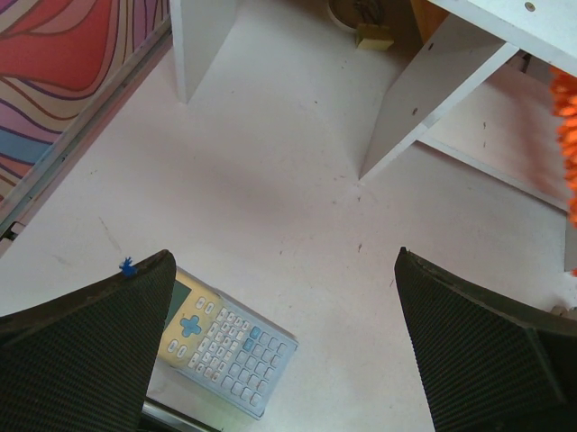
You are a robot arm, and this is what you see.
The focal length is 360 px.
- Looking at this frame, should the TCP go left to align with the calculator? (yes/no)
- Yes.
- how much further does the gripper need to advance to be level with the calculator
Report lengths in cm. No need to be exact.
- 4 centimeters.
